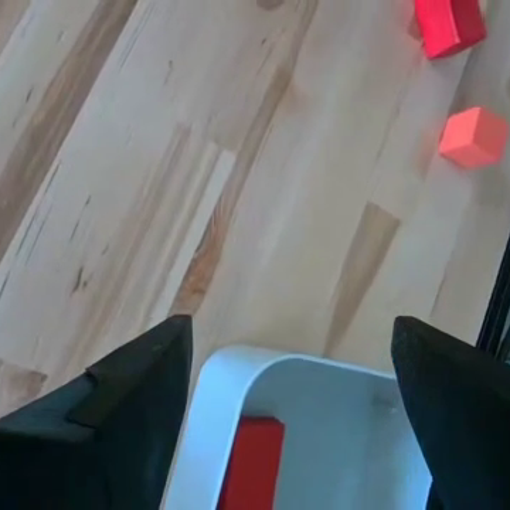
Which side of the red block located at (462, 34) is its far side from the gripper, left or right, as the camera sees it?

right

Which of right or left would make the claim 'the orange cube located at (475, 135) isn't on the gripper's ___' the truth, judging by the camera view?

left

